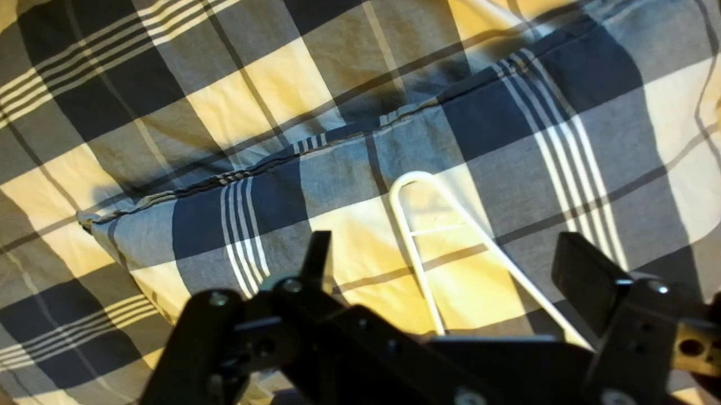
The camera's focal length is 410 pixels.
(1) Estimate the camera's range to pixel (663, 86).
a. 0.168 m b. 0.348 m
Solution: b
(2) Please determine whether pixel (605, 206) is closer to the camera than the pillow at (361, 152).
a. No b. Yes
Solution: b
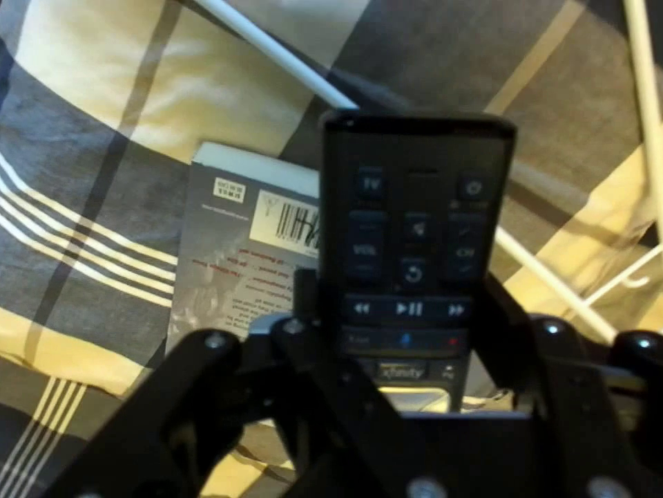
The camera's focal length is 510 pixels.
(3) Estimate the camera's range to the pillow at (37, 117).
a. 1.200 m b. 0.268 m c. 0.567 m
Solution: b
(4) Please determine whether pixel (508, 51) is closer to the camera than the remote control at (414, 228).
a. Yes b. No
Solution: b
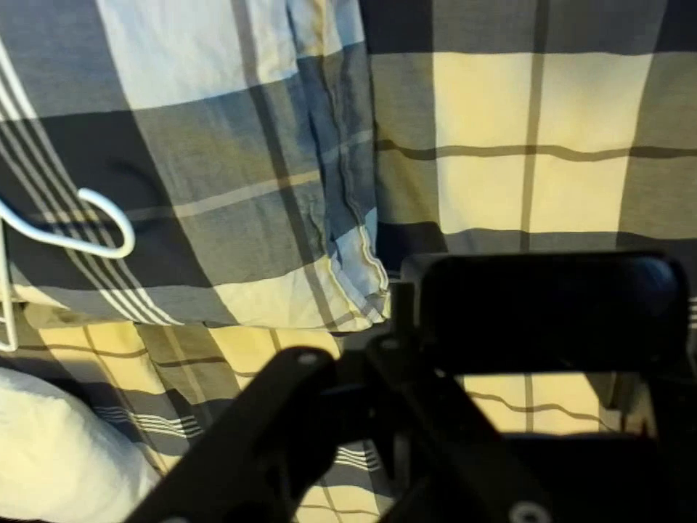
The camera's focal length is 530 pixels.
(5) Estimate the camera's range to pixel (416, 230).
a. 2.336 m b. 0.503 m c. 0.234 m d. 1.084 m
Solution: b
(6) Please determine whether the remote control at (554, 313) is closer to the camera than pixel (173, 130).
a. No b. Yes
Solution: b
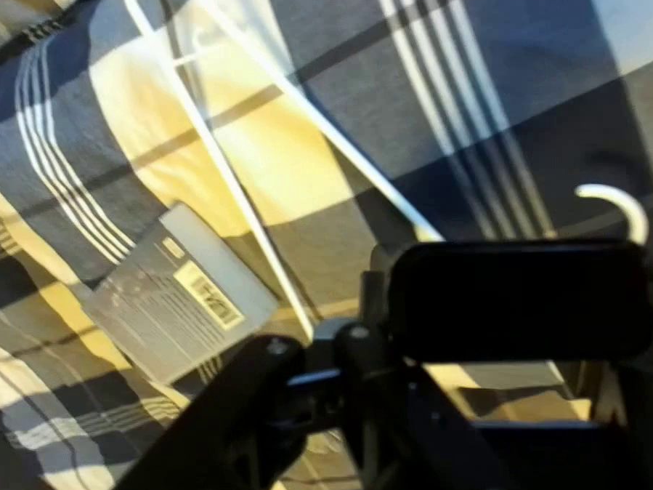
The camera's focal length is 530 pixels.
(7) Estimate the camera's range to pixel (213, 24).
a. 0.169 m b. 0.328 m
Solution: b
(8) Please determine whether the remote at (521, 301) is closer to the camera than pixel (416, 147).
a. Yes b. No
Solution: a
